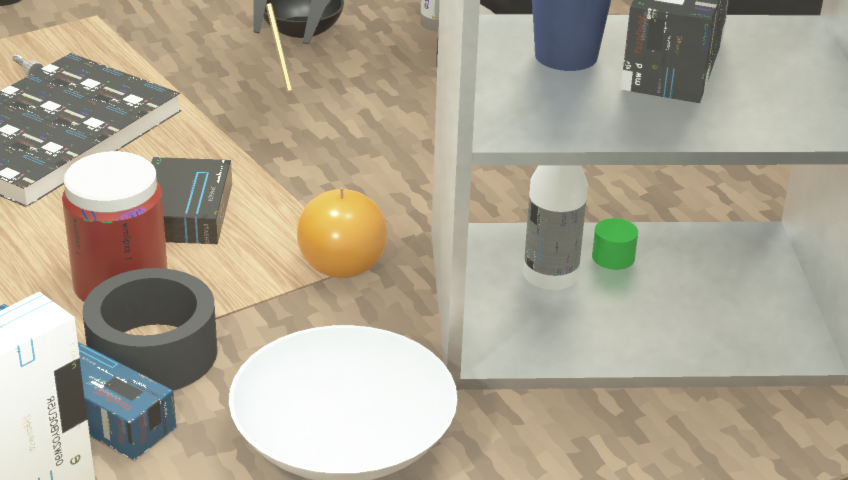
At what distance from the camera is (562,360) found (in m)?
1.25

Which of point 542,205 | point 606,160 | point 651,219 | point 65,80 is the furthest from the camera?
point 65,80

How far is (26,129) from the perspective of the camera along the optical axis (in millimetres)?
1503

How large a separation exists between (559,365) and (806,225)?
0.27m

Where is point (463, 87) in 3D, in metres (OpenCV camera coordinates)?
(0.028, -0.106, 1.078)

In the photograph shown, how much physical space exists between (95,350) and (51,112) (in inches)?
15.78

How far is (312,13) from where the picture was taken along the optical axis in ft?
4.66

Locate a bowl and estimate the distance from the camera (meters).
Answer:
[343, 402], 1.210 meters

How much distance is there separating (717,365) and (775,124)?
8.36 inches

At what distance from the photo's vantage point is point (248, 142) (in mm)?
1540

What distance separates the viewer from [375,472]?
1.09 metres

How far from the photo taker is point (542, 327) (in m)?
1.28

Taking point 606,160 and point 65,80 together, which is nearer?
point 606,160

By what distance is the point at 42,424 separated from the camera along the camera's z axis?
1.05 metres

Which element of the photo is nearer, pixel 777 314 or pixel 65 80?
pixel 777 314

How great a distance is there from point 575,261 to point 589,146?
0.22 metres

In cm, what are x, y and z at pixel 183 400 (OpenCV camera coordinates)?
(-18.9, 12.6, 121.3)

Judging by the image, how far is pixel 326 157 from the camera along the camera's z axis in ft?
4.99
